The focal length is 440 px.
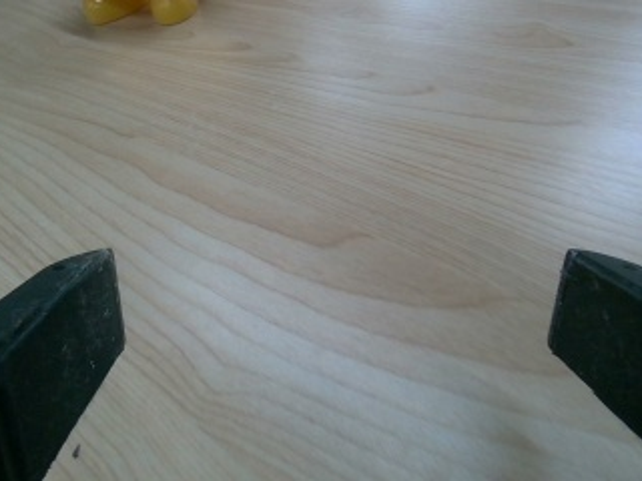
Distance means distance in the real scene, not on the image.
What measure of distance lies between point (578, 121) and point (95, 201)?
21.3cm

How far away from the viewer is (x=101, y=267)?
0.083 meters

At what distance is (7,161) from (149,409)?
6.72 inches

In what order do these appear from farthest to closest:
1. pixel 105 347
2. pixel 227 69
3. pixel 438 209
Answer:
pixel 227 69, pixel 438 209, pixel 105 347

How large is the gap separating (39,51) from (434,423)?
13.59 inches

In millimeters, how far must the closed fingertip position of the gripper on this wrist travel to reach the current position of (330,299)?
36

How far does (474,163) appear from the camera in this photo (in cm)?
17.9

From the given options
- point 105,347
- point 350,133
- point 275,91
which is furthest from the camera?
point 275,91

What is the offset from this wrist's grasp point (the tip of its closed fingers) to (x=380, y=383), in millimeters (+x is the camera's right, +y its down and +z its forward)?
(14, 35, 14)

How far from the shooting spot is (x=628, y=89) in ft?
0.645

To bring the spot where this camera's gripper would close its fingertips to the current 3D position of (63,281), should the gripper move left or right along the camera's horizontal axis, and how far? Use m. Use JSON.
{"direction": "left", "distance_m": 0.048}

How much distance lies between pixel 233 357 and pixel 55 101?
21.2cm

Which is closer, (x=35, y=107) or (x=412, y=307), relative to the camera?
(x=412, y=307)

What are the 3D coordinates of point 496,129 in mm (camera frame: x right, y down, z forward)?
(75, -48, 191)

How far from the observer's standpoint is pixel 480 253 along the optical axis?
5.96 inches

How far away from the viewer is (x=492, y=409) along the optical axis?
11.9 cm

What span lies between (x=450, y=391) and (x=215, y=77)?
0.682 ft

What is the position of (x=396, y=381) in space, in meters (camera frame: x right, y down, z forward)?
(0.021, 0.041, 0.126)

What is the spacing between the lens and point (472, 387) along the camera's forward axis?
123 millimetres

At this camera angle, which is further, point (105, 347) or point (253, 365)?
point (253, 365)

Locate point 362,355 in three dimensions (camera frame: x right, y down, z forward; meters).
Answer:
(0.012, 0.035, 0.133)

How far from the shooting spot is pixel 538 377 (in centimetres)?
12.3

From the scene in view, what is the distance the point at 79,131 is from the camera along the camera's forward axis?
228 mm

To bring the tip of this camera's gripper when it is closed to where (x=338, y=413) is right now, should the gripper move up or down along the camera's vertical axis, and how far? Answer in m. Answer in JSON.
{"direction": "down", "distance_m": 0.042}

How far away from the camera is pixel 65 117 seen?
23.9 cm

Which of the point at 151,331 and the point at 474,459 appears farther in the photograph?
the point at 151,331

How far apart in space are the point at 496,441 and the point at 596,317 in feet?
0.161
